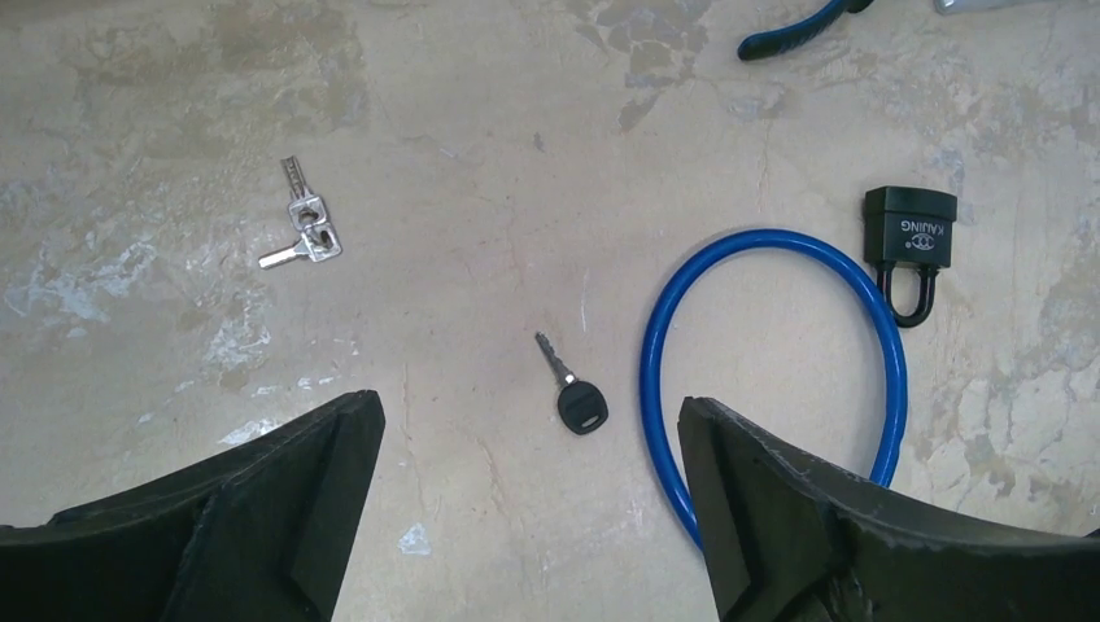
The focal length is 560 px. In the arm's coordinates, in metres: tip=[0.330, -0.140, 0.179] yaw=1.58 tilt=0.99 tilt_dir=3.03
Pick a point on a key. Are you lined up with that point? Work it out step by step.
Key: pixel (583, 404)
Spot straight below the gripper: (485, 396)
Gap right in the image ≈ 0.054 m
Gap up in the image ≈ -0.003 m
Image right, in the arm's axes = (cos(yaw), sin(yaw)) = (cos(1.58), sin(1.58)) = (-0.009, 1.000)
Image up, in the arm's axes = (-sin(yaw), cos(yaw)) = (-1.000, -0.009)
Move = gap right × image right + gap up × image up = 0.054 × (-0.009, 1.000) + (-0.003) × (-1.000, -0.009) = (0.003, 0.054) m
New position = tip + move = (0.330, -0.140) + (0.003, 0.054) = (0.333, -0.086) m
Length of the move = √(0.003² + 0.054²) = 0.054 m
Lined up (within 0.02 m)? 0.054 ≥ 0.02, so no
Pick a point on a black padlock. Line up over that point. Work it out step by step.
Black padlock: pixel (911, 214)
Spot straight below the gripper: (485, 396)
Gap right in the image ≈ 0.263 m
Gap up in the image ≈ 0.116 m
Image right, in the arm's axes = (cos(yaw), sin(yaw)) = (cos(1.58), sin(1.58)) = (-0.009, 1.000)
Image up, in the arm's axes = (-sin(yaw), cos(yaw)) = (-1.000, -0.009)
Move = gap right × image right + gap up × image up = 0.263 × (-0.009, 1.000) + 0.116 × (-1.000, -0.009) = (-0.118, 0.262) m
New position = tip + move = (0.330, -0.140) + (-0.118, 0.262) = (0.212, 0.122) m
Length of the move = √((-0.118)² + 0.262²) = 0.287 m
Lined up before moving (within 0.02 m)? 0.287 ≥ 0.02, so no
